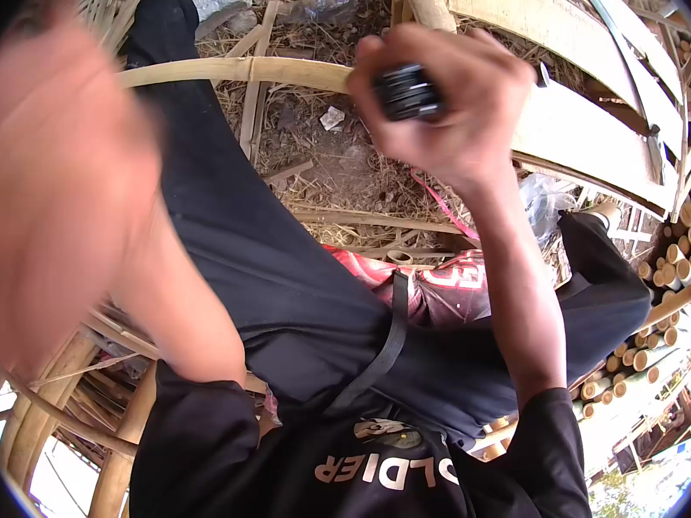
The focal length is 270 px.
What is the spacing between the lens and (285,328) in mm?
272

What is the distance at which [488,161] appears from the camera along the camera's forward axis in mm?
123

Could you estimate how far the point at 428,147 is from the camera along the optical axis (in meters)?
0.121

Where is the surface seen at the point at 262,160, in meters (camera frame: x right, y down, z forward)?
(-0.184, -0.217, 0.541)

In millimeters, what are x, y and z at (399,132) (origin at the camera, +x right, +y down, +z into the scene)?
(27, -63, 119)

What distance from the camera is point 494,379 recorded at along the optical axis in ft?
0.957

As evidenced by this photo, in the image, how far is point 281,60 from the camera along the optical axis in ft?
0.557

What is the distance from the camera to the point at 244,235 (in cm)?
24.5

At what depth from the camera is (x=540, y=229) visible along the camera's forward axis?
0.579m

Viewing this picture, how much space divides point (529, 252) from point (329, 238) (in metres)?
0.466

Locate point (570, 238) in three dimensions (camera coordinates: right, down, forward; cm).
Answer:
(53.0, -4.5, 45.5)

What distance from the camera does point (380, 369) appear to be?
0.928 ft

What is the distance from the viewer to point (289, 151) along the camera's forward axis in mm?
544

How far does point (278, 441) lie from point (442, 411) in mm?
228
